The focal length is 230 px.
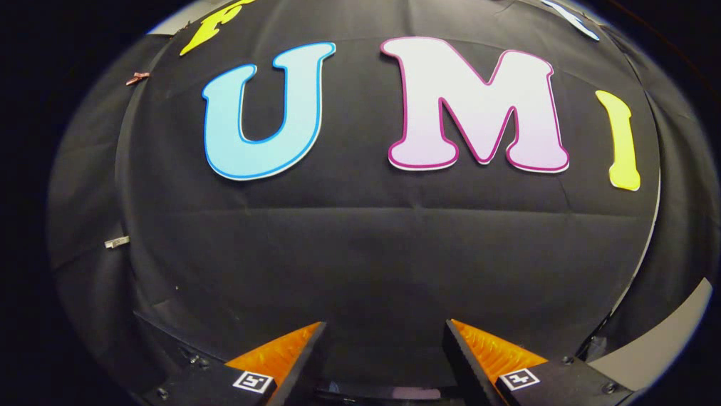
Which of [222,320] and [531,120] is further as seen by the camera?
[222,320]

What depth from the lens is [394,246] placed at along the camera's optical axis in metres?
0.403

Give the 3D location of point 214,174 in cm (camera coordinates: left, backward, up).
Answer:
(32.3, -44.2, 8.2)

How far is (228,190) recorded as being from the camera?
0.441 metres

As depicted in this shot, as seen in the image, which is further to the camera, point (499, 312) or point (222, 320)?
point (222, 320)

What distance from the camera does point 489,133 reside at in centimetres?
34.6

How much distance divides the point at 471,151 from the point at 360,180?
0.654 feet

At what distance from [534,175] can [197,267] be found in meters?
0.812

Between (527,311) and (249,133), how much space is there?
29.07 inches

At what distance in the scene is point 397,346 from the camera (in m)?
0.429

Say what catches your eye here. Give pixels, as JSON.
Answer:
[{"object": "pale grey strip", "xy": [659, 350]}]

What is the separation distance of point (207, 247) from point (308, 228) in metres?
0.291

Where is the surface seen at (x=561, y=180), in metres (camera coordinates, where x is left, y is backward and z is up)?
(-0.382, -0.328, 0.068)

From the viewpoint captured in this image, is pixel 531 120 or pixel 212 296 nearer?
pixel 531 120

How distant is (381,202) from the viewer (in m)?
0.395

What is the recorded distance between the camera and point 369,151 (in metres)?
0.386

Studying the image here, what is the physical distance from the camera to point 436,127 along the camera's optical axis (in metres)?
0.360

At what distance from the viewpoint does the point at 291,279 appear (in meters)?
0.446
